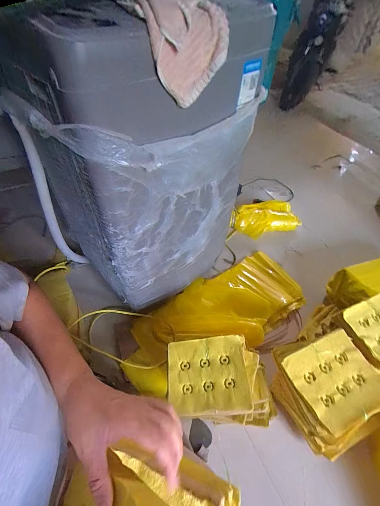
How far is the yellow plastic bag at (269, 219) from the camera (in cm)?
118.5
